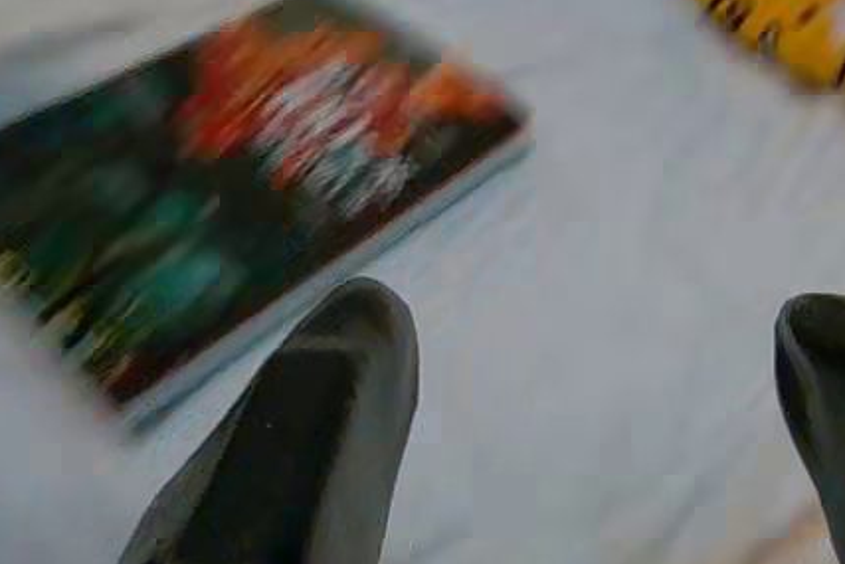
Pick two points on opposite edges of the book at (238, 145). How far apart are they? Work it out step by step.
True size ~ 20.3 cm
Opposite edges: (22, 300), (402, 29)
Apparent size = sqrt((402 - 22)**2 + (300 - 29)**2) = 467 px
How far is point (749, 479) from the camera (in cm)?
28.5
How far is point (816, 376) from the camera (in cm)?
9.1
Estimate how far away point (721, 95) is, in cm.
41.5
